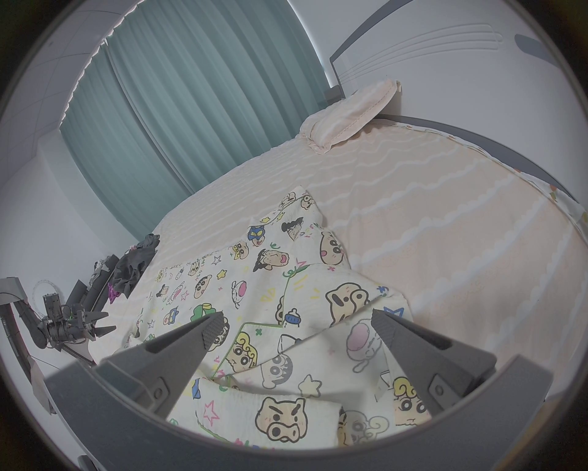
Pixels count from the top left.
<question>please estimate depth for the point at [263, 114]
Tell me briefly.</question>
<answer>Somewhere near 1.186 m.</answer>
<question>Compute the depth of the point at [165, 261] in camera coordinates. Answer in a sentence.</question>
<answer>That's 0.480 m.</answer>
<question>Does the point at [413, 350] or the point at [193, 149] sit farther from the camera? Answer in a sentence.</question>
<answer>My answer is the point at [193, 149].</answer>
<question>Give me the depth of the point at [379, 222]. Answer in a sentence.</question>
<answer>It's roughly 0.209 m from the lens.</answer>
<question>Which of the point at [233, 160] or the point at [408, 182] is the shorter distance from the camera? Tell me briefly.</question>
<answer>The point at [408, 182].</answer>
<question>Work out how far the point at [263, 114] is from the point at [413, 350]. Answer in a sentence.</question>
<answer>I'd say 1.631 m.</answer>
